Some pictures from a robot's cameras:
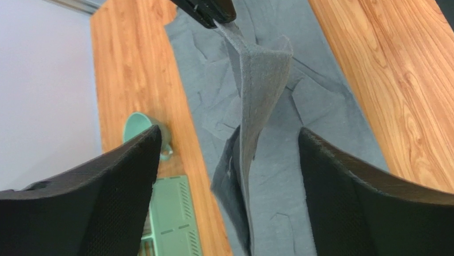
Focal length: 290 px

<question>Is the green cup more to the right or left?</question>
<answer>left</answer>
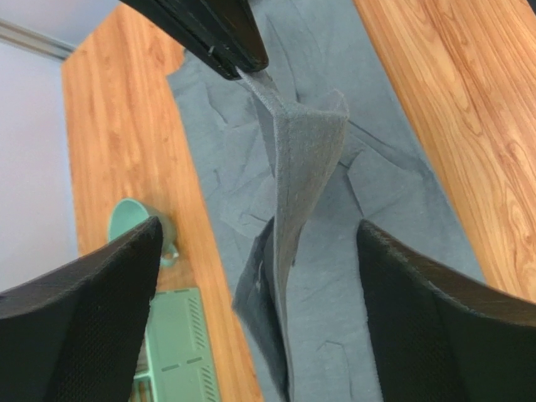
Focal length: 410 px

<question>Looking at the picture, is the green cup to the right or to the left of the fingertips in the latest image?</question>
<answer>left</answer>
